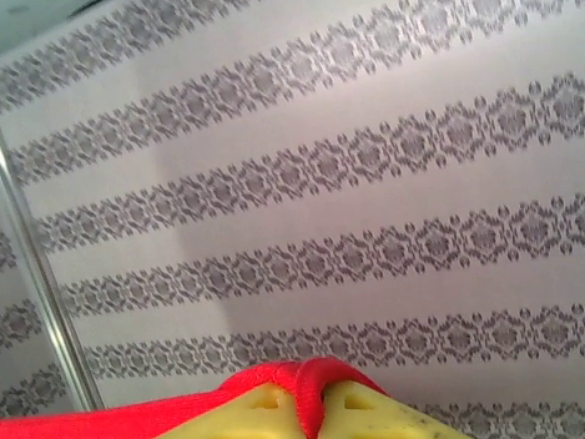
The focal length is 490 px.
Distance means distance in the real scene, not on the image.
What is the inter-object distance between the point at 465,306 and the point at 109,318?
65.0 cm

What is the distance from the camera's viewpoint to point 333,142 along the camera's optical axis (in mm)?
657

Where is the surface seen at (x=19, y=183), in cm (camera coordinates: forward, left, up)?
(93.6, 51.3, 6.7)

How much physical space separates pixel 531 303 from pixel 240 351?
461mm

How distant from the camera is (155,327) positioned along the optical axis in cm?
89.1

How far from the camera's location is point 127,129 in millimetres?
797

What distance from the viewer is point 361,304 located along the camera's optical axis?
0.704 m

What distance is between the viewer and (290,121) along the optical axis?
676 millimetres

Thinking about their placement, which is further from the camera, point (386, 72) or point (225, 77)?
point (225, 77)

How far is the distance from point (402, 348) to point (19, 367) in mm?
696

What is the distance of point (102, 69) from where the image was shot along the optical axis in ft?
2.578

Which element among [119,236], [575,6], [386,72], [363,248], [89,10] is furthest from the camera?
[119,236]

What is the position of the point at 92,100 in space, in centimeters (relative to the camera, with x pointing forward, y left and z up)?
(81.1, 32.6, 19.5)

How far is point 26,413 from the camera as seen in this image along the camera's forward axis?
90.6 centimetres

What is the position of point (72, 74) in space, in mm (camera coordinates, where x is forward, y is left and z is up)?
(814, 360, 238)

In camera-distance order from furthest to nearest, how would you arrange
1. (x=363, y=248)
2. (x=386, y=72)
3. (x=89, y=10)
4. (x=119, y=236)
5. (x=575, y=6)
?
(x=119, y=236)
(x=89, y=10)
(x=363, y=248)
(x=386, y=72)
(x=575, y=6)

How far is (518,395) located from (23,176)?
0.908 meters

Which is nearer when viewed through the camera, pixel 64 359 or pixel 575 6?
pixel 575 6

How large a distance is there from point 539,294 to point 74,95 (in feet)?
2.517

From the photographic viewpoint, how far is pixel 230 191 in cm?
74.7

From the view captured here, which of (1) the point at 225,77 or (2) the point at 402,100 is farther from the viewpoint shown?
(1) the point at 225,77

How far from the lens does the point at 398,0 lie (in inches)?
22.66

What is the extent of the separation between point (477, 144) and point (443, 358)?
29.8 cm
